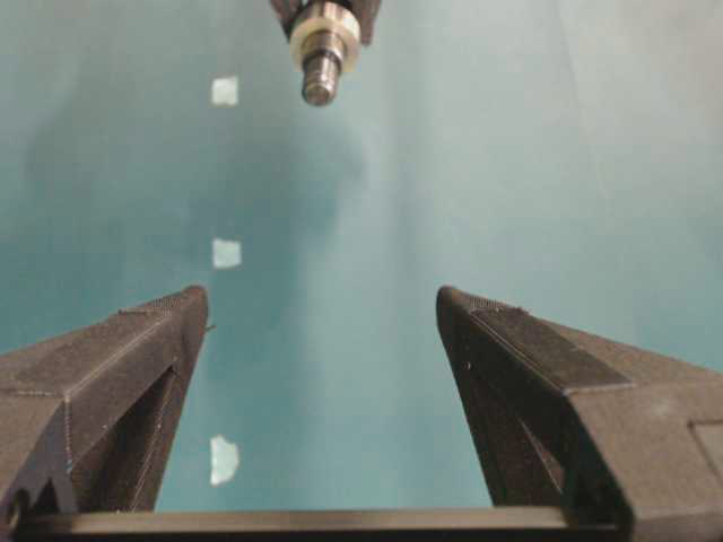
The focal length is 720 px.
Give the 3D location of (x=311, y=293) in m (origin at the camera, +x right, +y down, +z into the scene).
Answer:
(-0.015, 0.011, 0.291)

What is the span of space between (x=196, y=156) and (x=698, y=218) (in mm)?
232

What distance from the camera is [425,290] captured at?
0.977 feet

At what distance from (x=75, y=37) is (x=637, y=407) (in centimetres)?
32.5

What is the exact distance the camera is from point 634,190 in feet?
1.10

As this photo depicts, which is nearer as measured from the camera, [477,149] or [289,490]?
[289,490]

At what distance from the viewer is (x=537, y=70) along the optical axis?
0.36 m

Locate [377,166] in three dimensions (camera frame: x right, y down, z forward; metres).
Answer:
(0.014, -0.045, 0.324)

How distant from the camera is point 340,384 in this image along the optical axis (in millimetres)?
278

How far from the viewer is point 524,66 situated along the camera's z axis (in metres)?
0.36

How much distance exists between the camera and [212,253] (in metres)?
0.29

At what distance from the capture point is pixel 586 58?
0.37m

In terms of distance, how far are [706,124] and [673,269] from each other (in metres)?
0.09

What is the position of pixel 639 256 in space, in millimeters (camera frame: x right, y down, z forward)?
(130, -4, 320)

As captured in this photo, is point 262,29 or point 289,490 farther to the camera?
point 262,29

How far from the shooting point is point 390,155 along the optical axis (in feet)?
1.07

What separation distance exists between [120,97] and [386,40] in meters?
0.13

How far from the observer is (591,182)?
0.33 meters

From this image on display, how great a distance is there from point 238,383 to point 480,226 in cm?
12.5

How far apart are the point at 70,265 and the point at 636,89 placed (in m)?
0.28
